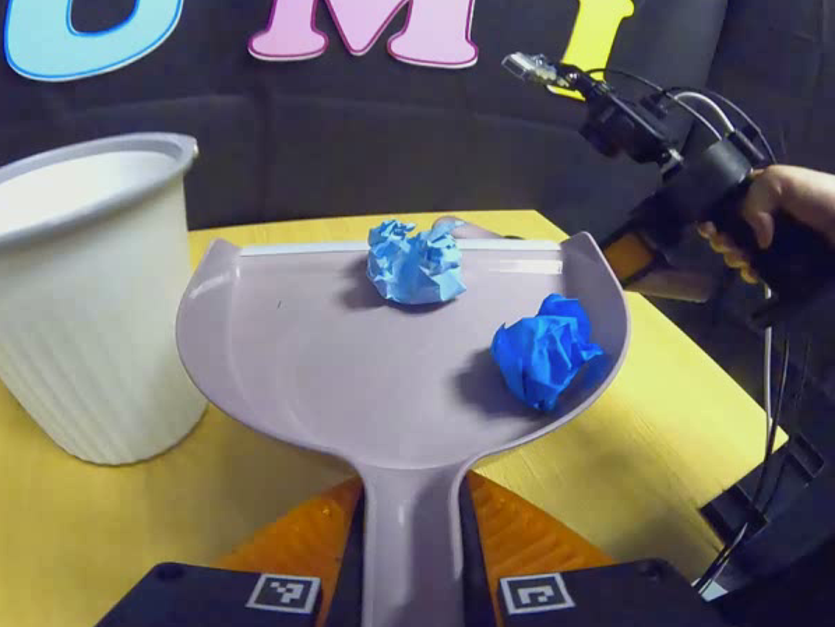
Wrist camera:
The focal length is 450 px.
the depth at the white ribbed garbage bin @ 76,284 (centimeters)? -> I'd estimate 15 centimeters.
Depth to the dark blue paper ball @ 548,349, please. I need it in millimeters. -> Roughly 154 millimeters from the viewpoint.
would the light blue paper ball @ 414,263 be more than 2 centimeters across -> Yep
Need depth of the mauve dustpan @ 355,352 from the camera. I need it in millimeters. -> Depth: 178 millimeters.
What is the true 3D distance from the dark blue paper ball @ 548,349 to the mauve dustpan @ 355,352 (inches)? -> About 3 inches apart.
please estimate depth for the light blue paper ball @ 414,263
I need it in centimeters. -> It's 19 centimeters away.
